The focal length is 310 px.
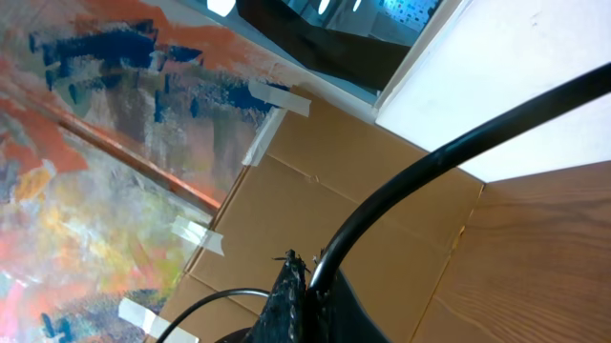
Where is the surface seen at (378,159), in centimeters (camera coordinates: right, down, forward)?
(21.0, -2.8, 85.5)

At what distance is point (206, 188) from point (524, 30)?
0.747 metres

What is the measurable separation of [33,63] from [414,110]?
107.3cm

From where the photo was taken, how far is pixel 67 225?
2.739ft

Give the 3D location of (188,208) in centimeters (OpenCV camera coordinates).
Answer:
(-30.9, 10.5, 84.1)

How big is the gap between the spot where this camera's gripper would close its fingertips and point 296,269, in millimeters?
8

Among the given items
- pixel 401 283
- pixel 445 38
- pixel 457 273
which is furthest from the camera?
pixel 401 283

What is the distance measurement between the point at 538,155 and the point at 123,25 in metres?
1.119

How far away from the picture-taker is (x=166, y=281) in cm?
81.4

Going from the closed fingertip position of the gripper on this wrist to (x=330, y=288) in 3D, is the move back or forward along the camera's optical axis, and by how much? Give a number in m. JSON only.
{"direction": "back", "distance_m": 0.019}

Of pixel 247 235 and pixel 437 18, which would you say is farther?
pixel 247 235

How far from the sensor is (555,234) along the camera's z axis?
0.532 m

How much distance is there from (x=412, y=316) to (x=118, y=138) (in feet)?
3.060

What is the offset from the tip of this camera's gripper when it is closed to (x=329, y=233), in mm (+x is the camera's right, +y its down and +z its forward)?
(73, 137, 732)

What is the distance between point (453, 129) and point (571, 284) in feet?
1.143

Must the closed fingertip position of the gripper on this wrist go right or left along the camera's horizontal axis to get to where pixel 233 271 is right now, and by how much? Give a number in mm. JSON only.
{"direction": "left", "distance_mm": 181}

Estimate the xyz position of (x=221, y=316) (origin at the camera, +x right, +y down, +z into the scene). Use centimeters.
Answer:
(-21.0, 38.1, 79.6)

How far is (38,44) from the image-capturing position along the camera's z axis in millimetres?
906

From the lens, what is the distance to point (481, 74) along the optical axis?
0.486 meters

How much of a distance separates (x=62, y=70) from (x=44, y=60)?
63 millimetres

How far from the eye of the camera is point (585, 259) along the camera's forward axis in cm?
45.8

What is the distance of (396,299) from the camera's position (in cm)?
80.1

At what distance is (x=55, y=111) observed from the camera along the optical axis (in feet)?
2.885

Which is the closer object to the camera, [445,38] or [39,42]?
[445,38]

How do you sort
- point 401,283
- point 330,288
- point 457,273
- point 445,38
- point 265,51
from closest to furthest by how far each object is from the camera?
point 330,288, point 445,38, point 457,273, point 401,283, point 265,51

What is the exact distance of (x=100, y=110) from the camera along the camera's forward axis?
0.880 m

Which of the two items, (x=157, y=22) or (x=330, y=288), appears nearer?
(x=330, y=288)
